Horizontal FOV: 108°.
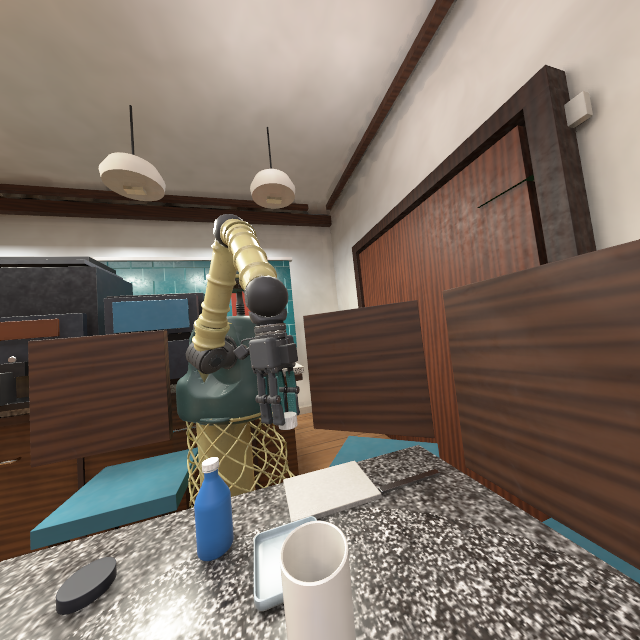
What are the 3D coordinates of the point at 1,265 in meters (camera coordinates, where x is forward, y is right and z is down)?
(1.455, -2.012, -0.344)

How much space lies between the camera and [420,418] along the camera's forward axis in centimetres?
84.0

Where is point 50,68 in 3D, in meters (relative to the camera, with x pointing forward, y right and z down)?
(1.609, -1.883, -1.757)

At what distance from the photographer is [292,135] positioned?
7.670 feet

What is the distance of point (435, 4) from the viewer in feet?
4.690

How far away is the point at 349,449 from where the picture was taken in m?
1.273

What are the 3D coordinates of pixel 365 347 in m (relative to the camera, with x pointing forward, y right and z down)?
(0.925, 0.183, 0.110)

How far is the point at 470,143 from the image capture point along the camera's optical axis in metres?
1.326

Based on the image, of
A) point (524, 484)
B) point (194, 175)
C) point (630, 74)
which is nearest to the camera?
point (524, 484)

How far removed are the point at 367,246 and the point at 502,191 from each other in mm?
1523

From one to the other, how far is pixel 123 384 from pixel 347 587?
115.9 centimetres

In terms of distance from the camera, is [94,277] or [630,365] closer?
[630,365]

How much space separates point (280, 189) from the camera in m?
1.863

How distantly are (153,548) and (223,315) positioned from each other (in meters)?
0.657

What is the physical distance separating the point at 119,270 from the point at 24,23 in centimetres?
181.2

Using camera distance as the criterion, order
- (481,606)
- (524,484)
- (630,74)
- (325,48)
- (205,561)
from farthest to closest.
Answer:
(325,48) → (630,74) → (524,484) → (205,561) → (481,606)

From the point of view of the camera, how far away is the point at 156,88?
5.896 ft

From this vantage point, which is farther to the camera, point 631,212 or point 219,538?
point 631,212

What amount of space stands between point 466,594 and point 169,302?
174.2cm

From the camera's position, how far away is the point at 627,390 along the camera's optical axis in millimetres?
352

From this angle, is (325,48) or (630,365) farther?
(325,48)

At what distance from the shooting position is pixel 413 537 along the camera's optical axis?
17.60 inches

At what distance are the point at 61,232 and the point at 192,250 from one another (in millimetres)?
1491
